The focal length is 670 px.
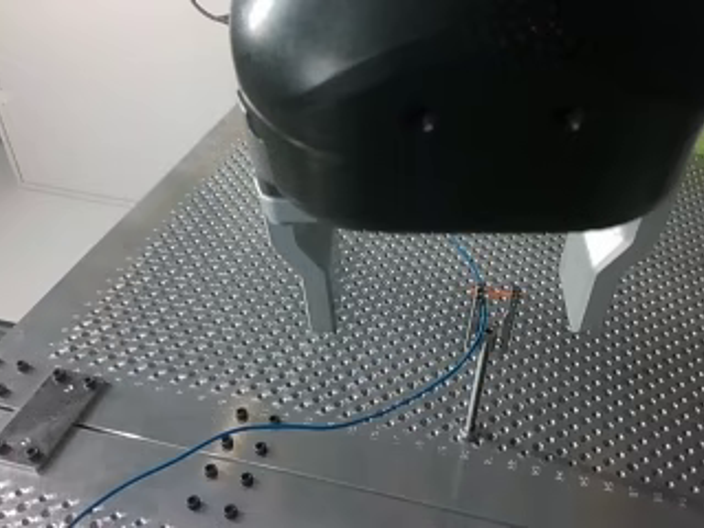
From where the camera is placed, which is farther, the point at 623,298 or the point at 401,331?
the point at 623,298

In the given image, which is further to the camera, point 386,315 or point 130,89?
point 130,89

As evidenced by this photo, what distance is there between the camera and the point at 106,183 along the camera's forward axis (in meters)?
2.037

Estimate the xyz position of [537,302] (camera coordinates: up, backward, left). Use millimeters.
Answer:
(-42, -715, -203)

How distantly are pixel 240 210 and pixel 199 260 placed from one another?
0.109 m

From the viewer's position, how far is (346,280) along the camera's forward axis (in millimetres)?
742

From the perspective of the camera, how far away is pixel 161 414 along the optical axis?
594mm

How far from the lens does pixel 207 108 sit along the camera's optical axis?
5.841 ft

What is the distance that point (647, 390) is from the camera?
2.019 feet

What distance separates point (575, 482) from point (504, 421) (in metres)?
0.080

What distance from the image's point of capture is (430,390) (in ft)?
2.020

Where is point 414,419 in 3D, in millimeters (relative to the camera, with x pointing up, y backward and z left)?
(-138, -589, -56)

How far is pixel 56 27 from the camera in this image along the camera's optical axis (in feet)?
5.750

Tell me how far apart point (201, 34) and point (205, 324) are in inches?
45.83

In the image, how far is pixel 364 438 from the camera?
572mm

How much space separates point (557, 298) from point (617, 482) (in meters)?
0.237

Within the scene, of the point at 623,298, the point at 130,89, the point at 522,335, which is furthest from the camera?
the point at 130,89

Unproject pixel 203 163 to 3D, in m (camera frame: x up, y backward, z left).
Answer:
(0.136, -0.937, 0.201)

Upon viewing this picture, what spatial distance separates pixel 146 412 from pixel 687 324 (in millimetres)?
548

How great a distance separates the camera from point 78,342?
0.664 metres

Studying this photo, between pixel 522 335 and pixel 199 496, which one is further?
pixel 522 335

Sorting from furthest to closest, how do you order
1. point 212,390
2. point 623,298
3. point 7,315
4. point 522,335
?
point 7,315 → point 623,298 → point 522,335 → point 212,390

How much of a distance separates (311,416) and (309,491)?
0.075m
